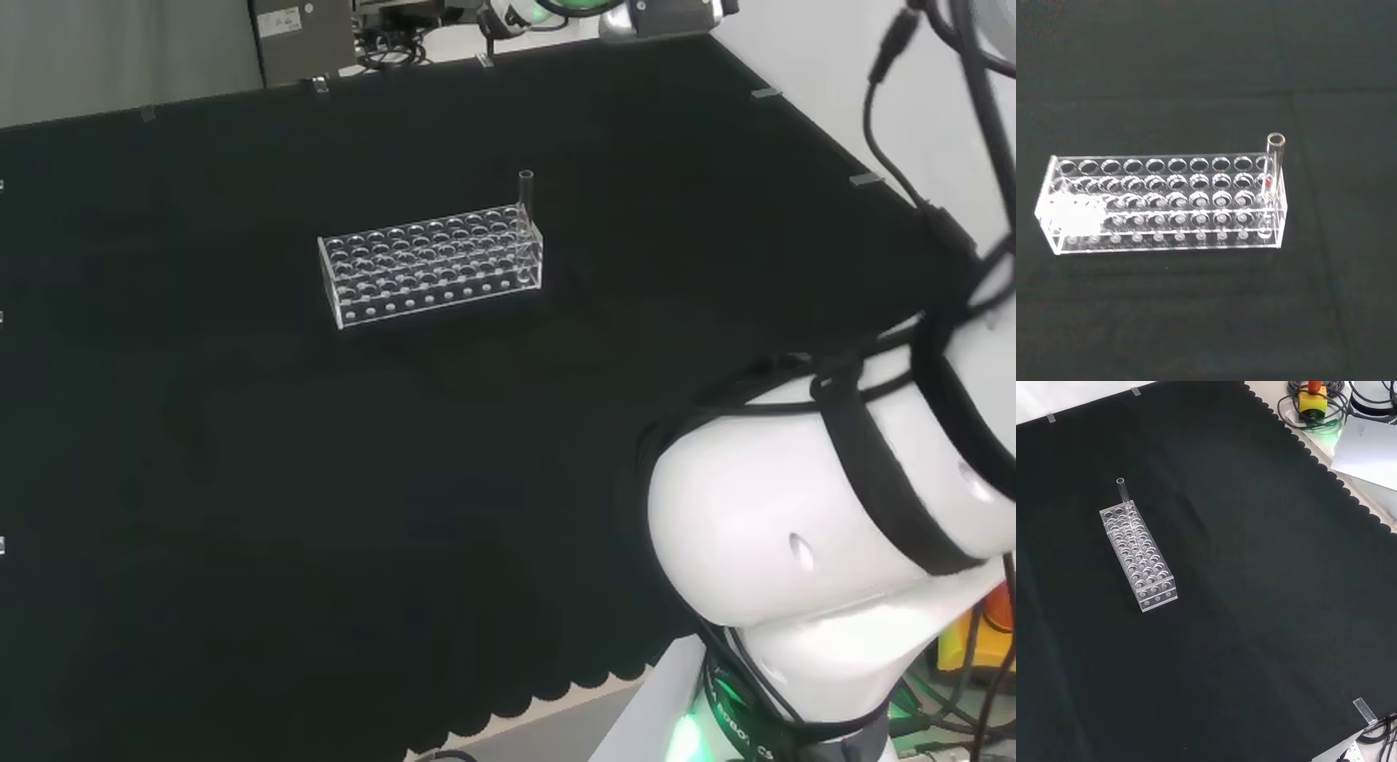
(1) How far from the camera would you say the test tube at pixel (1276, 158) is (inches)? Return JSON.
Solution: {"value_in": 18.0}
(2) Could you tell me how far apart point (1114, 118) and the rack at pixel (1164, 206) really are (inches)? Return JSON.
Solution: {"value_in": 8.7}
(3) Please report the distance between the lens and the rack at pixel (1164, 206). Report lengths in inches. Return JSON.
Solution: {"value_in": 20.6}
